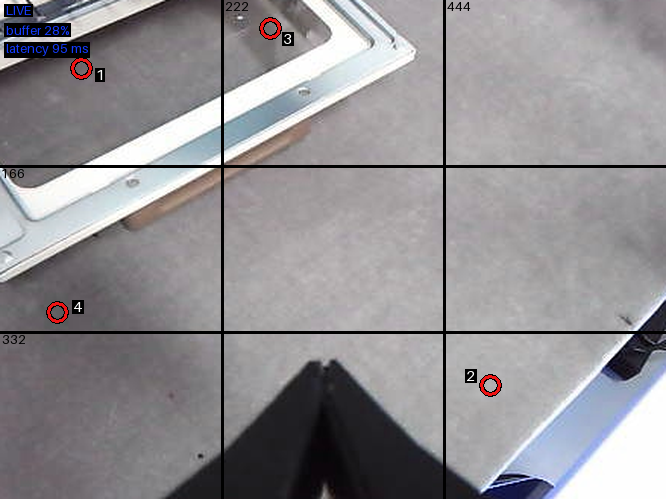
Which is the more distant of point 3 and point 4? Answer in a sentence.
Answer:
My answer is point 3.
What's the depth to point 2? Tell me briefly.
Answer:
About 40.3 cm.
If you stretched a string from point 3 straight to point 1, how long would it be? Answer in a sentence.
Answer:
It's about 13.8 cm.
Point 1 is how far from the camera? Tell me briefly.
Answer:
Depth: 46.7 cm.
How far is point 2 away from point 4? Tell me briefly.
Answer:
Straight line: 25.2 cm.
